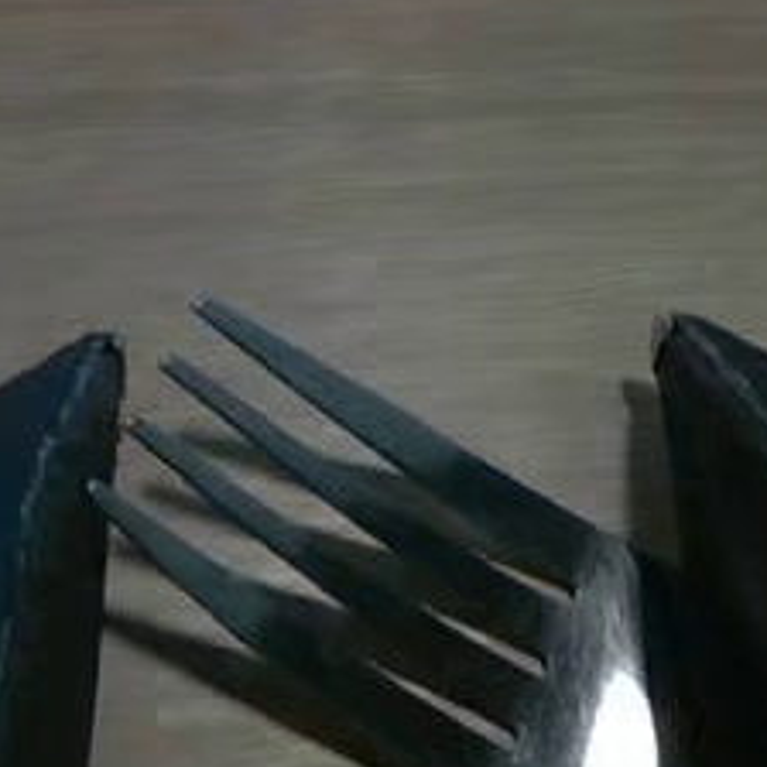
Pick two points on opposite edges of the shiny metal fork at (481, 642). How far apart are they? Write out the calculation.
Physical size ≈ 4.4 cm
Endpoints: (135, 436), (687, 766)
Apparent size = √((687 - 135)² + (766 - 436)²) = 643 px
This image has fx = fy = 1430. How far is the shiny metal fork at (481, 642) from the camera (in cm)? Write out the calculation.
Distance = focal length × physical size / apparent size = 1430 × 4.4 / 643 = 9.8 cm
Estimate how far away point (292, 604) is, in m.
0.098
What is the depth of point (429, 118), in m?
0.127
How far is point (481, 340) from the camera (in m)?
0.115
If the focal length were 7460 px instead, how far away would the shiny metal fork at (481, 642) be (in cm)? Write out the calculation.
Distance = focal length × physical size / apparent size = 7460 × 4.4 / 643 = 51.0 cm
